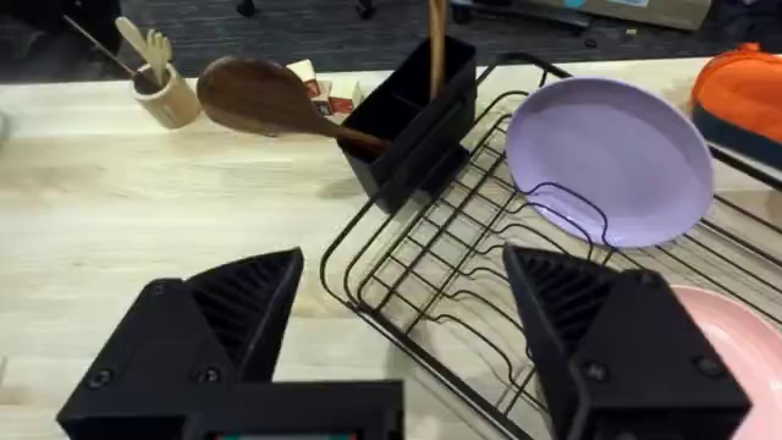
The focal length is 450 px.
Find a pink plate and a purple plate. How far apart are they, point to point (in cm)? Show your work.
Pink plate: at (745, 340), depth ~ 37.1 cm
Purple plate: at (601, 139), depth ~ 39.5 cm
Difference across the image ~ 20.3 cm
Depth difference = 39.5 - 37.1 = 2.4 cm
Total distance = sqrt(difference across the image**2 + depth difference**2) = sqrt(20.3**2 + 2.4**2) = 20.4 cm
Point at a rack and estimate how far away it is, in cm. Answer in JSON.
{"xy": [413, 260], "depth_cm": 46.6}
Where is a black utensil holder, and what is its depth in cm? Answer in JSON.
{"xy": [424, 127], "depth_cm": 40.6}
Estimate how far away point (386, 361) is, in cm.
43.2
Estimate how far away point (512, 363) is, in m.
0.419
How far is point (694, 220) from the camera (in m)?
0.365
